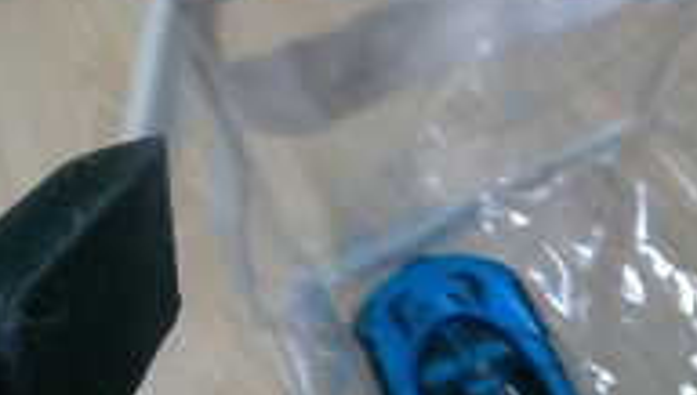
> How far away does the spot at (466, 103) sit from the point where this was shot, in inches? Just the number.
15
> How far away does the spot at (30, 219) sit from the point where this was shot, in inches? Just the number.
3
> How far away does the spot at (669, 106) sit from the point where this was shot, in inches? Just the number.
14
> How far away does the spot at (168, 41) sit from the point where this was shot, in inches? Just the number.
5
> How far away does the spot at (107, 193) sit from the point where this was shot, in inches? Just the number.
3
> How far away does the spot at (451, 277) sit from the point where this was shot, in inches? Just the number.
12
